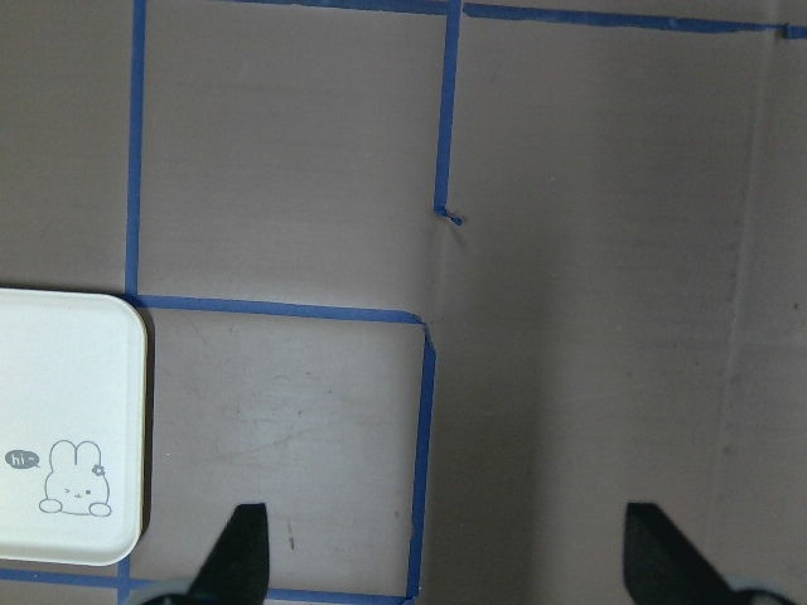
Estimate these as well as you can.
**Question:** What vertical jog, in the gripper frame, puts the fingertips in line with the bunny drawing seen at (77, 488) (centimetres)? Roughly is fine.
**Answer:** 13 cm down

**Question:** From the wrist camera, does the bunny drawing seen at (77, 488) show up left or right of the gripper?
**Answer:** left

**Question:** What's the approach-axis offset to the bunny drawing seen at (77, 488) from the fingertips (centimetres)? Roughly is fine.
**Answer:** 31 cm

